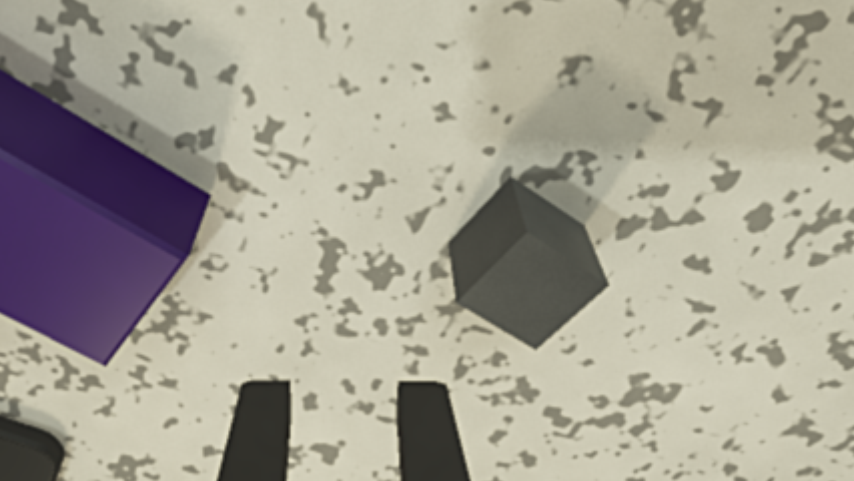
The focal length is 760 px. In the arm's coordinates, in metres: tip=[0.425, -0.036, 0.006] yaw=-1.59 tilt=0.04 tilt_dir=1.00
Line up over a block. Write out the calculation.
Block: pixel (524, 265)
Where the gripper would land: (360, 95)
Offset right in the picture ≈ 0.042 m
Offset up in the picture ≈ -0.033 m
Picture right, in the arm's axes = (cos(yaw), sin(yaw)) = (cos(-1.59), sin(-1.59)) = (-0.019, -1.000)
Picture up, in the arm's axes = (-sin(yaw), cos(yaw)) = (1.000, -0.019)
Move = offset right × picture right + offset up × picture up = 0.042 × (-0.019, -1.000) + (-0.033) × (1.000, -0.019) = (-0.034, -0.041) m
Target = tip + move = (0.425, -0.036) + (-0.034, -0.041) = (0.391, -0.077) m
Distance to move = √((-0.034)² + (-0.041)²) = 0.053 m
Lined up to begin with (within 0.02 m)? 0.053 ≥ 0.02, so no
